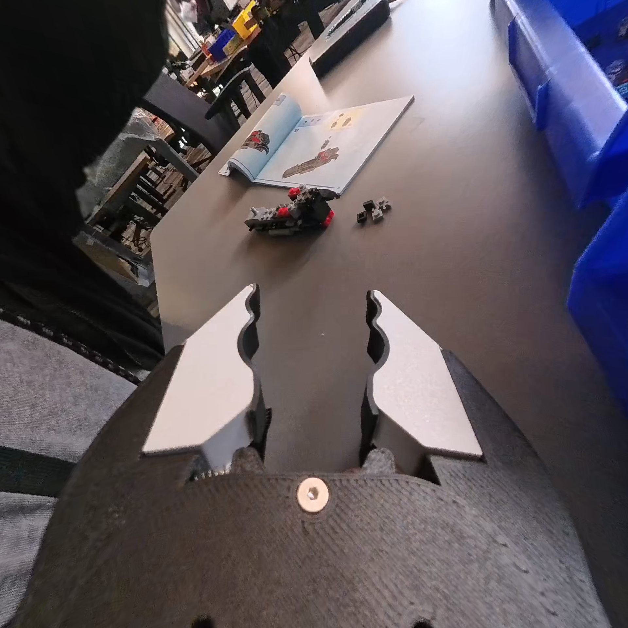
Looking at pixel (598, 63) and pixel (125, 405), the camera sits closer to pixel (125, 405).
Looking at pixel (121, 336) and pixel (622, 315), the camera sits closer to pixel (622, 315).
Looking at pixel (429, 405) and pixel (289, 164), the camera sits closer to pixel (429, 405).
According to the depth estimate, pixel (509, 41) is 16 cm from the camera.
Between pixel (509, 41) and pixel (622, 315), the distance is 19 cm.
